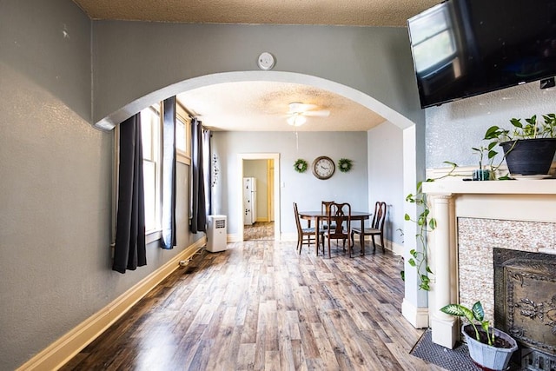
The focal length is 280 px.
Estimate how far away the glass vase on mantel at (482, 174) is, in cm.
184.0
